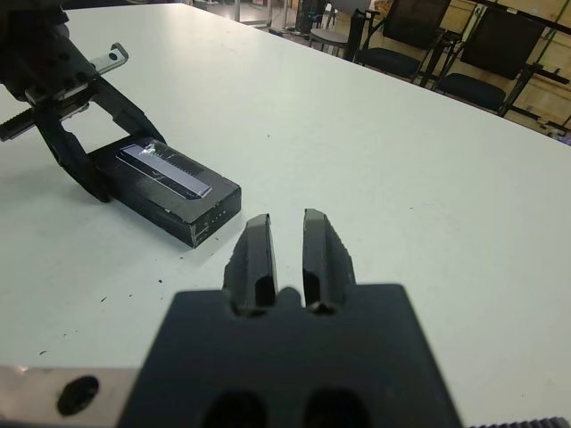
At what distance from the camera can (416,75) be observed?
6.769ft

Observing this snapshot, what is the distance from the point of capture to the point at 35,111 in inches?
7.27

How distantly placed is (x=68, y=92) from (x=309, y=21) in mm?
4180

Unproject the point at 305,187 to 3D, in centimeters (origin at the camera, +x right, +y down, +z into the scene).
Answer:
(1.1, -4.1, 26.6)

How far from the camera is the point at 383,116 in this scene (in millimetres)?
420

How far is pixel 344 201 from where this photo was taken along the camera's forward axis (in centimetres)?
26.1

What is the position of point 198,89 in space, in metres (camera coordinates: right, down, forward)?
(-0.140, -0.203, 0.385)

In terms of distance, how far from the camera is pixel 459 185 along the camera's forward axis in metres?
0.32

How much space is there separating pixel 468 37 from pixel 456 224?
8.374 feet

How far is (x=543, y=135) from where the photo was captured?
0.48 meters

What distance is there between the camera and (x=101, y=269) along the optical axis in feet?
0.57

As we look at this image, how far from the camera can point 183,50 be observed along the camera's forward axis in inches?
19.43

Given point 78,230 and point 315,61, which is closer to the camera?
point 78,230

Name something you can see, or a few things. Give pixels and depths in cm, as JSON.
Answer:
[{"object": "small black-walled box", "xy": [198, 217], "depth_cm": 18.7}]

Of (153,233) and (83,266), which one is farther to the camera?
(153,233)

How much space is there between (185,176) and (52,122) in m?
0.10

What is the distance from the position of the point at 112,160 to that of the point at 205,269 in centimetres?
12.3
